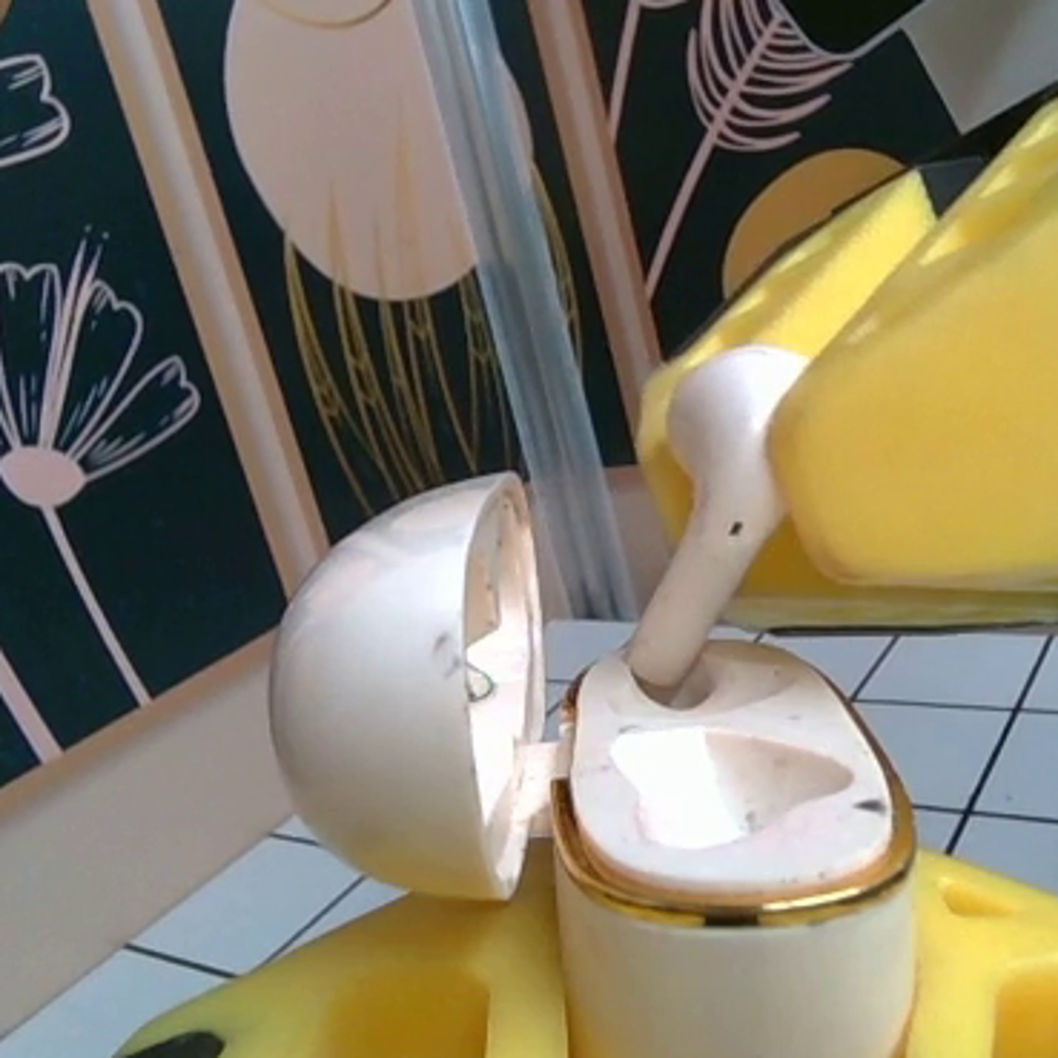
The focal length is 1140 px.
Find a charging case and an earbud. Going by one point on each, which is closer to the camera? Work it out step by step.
Charging case: pixel (735, 939), depth ≈ 6.6 cm
Earbud: pixel (712, 474), depth ≈ 9.3 cm
Compare the depths: 6.6 < 9.3
Closer to the camera: charging case
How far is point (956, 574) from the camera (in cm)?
8.9
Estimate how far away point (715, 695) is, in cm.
9.1
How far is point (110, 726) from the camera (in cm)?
59.6
